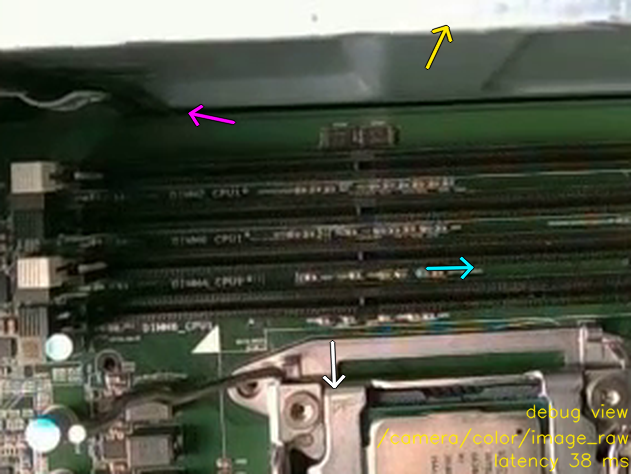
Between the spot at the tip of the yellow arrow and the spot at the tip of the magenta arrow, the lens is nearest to the spot at the tip of the yellow arrow.
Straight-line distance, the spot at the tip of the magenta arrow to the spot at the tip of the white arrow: 2.8 in.
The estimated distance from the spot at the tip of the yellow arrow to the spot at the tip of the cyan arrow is 5.9 in.
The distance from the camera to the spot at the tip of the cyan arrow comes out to 7.8 in.
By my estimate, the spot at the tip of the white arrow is 7.9 in from the camera.
